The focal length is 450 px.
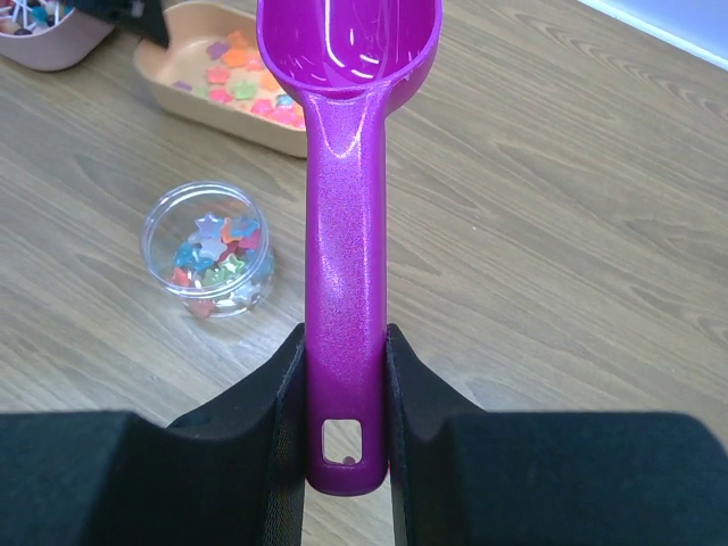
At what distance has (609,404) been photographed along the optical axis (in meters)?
0.337

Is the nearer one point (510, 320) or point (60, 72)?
point (510, 320)

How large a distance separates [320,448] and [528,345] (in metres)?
0.275

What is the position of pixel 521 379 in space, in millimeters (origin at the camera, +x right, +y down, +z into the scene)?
(118, 79, 339)

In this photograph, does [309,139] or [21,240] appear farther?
[21,240]

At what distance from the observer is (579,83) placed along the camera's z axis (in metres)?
0.454

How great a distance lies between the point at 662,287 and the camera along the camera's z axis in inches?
14.83

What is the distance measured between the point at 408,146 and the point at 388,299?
0.150m

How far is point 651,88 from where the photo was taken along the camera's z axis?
45.9 centimetres

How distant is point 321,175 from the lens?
0.400 feet

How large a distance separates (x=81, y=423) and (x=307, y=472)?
0.088 meters

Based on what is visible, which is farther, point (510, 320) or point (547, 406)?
point (510, 320)

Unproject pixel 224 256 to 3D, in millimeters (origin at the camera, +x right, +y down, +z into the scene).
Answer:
(-109, -15, 342)

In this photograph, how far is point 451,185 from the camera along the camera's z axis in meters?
0.397

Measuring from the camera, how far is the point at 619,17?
49.4cm

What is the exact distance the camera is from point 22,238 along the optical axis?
0.351 metres

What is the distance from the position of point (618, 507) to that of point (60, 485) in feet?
0.126

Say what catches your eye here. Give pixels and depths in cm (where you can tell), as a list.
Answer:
- clear round jar (146,245)
- magenta scoop (347,228): 12.0 cm
